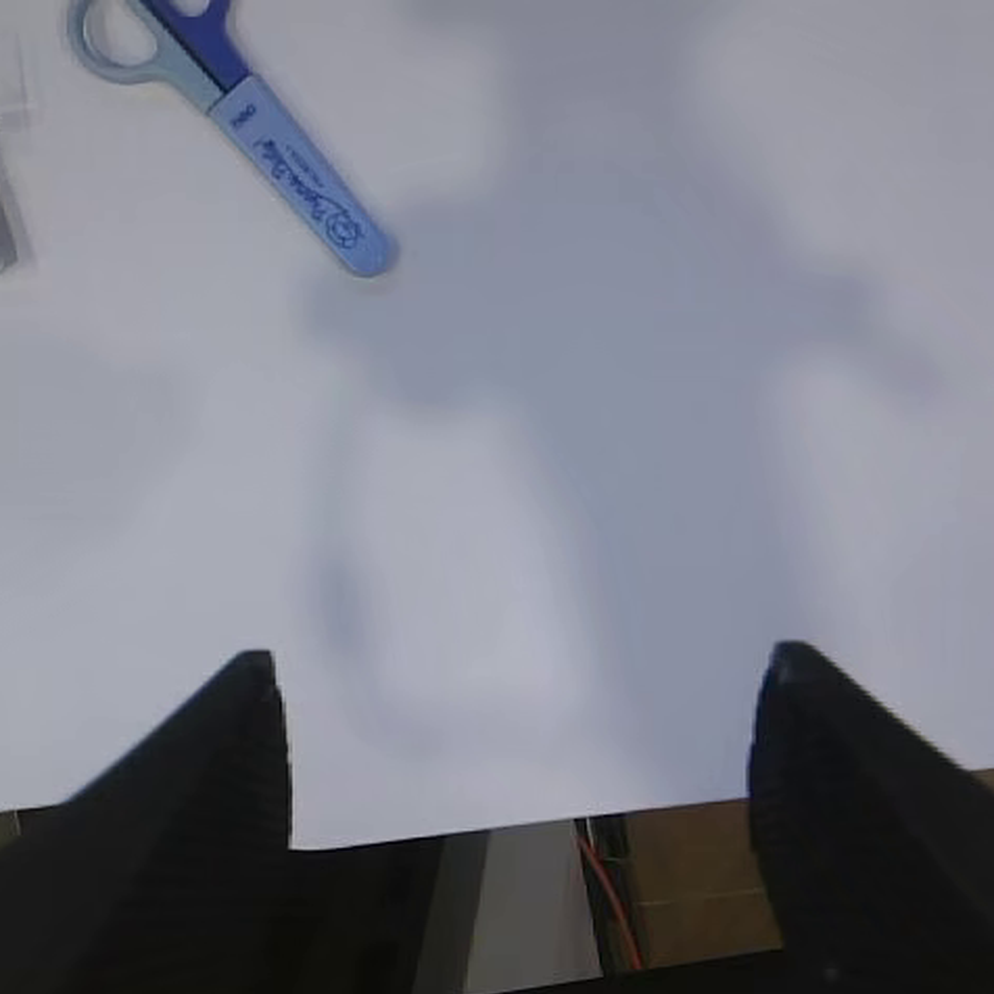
[request] What's the straight-line gap from fingertip to the scissors at x=197, y=57? No need to be exact.
[reply] 26 cm
